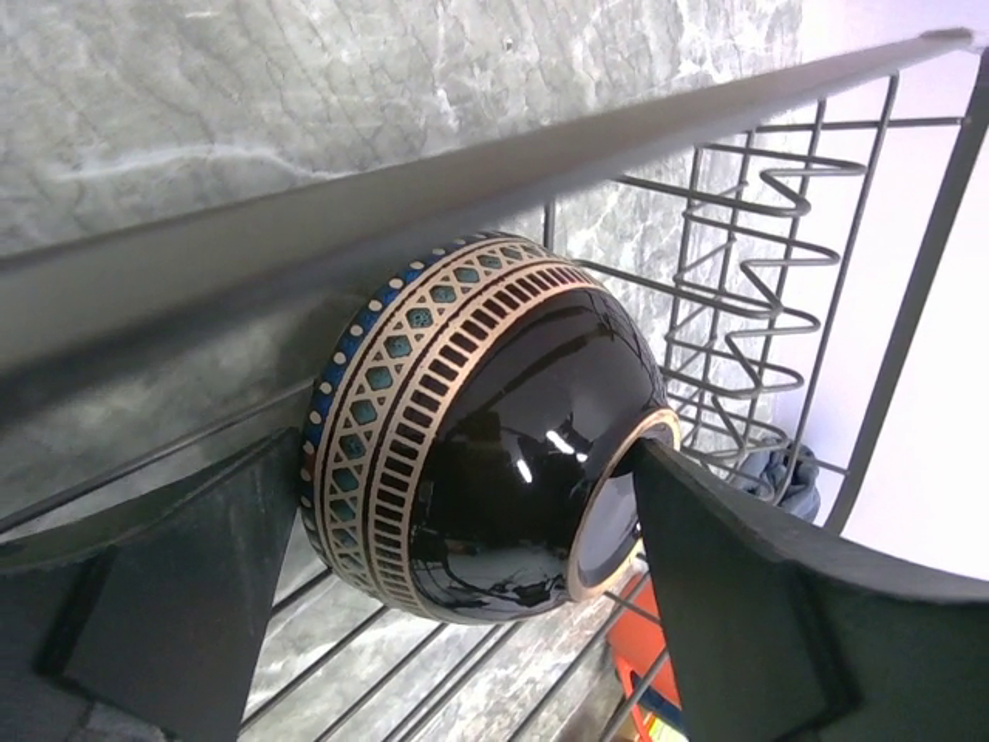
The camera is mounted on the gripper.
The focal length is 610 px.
**Question:** how far to the dark bowl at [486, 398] from the fingertips
Give it in cm.
**Answer:** 3.0cm.

